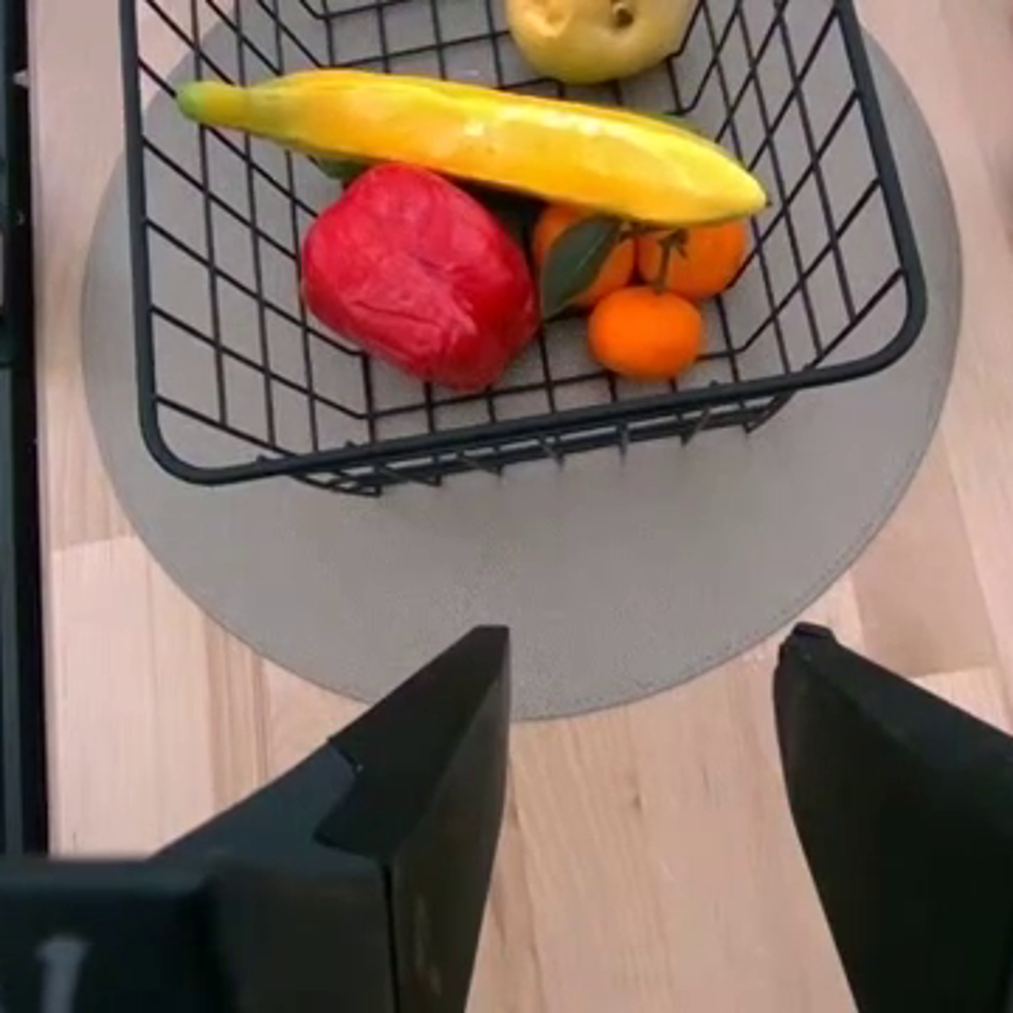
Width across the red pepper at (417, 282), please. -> 9 centimeters
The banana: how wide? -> 3 centimeters
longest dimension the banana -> 18 centimeters
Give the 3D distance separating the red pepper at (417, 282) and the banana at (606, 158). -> 8 centimeters
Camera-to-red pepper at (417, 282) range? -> 32 centimeters
